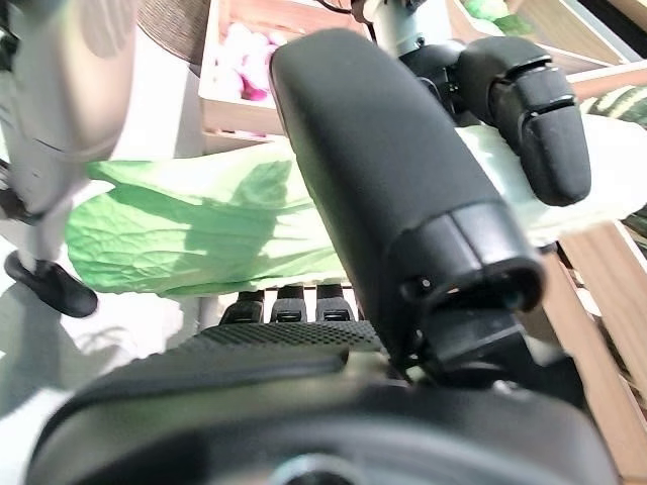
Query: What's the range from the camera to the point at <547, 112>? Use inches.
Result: Maybe 5.2 in.
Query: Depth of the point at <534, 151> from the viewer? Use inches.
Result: The camera is 5.1 in from the point at <534, 151>.
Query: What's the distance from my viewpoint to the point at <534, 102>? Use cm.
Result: 13.3 cm or so.
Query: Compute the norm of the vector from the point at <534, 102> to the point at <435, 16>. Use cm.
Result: My estimate is 10.6 cm.
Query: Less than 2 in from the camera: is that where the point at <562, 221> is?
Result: No
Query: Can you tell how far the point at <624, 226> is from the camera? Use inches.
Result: The depth is 12.3 in.
